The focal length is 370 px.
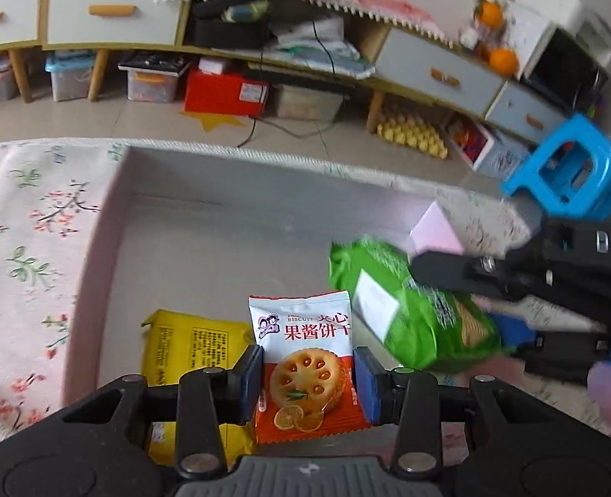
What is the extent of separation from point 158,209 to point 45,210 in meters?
0.088

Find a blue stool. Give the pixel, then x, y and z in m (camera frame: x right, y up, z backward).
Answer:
(568, 175), at (1.137, 0.332, -1.277)

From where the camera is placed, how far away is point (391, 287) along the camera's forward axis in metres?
0.166

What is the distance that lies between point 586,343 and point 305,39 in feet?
3.145

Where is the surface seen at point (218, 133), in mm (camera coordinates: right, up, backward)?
(-228, 303, -921)

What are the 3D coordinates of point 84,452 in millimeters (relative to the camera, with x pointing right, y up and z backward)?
(-42, -38, -53)

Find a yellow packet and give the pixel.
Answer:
(185,344)

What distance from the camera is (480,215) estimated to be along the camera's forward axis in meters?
0.409

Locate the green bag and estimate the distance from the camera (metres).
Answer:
[405,319], 0.153 metres

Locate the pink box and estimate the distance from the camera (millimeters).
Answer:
(106, 230), 181 millimeters

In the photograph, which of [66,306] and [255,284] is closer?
[66,306]

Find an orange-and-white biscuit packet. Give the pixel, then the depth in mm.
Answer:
[304,364], 137 mm

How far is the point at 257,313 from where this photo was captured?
0.146 meters

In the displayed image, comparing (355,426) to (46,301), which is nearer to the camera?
(355,426)

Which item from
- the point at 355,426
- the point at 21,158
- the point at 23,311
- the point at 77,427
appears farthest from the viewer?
the point at 21,158

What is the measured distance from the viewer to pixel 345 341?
0.466 feet

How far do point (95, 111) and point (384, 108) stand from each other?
951mm

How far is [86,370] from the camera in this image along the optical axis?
13.8 cm

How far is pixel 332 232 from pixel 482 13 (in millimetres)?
1155

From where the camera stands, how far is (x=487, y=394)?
0.082 m

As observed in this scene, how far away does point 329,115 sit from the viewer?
108.5cm

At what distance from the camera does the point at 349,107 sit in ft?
3.949
